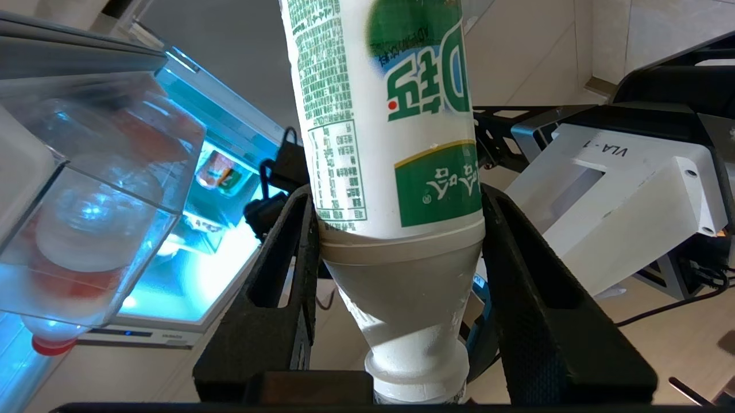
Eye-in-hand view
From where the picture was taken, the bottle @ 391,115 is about 0.08 m away.
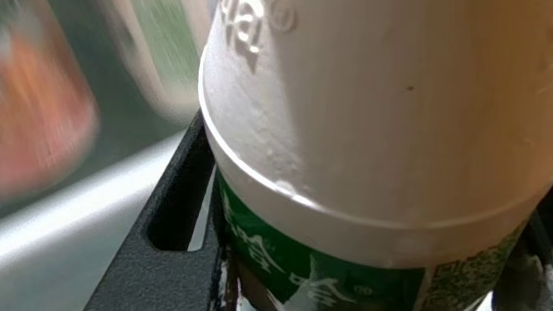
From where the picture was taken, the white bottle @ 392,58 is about 0.05 m away.
